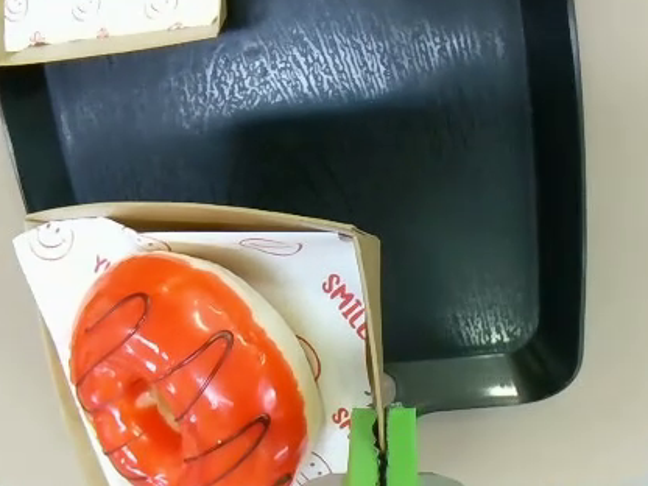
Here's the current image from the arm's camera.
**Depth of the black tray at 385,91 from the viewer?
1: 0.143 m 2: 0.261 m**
2

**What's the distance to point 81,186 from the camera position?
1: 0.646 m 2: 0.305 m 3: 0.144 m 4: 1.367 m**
2

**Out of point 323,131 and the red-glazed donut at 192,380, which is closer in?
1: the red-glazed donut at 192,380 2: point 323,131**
1

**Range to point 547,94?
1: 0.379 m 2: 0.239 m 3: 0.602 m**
2

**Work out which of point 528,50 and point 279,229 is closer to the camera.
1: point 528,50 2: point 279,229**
2

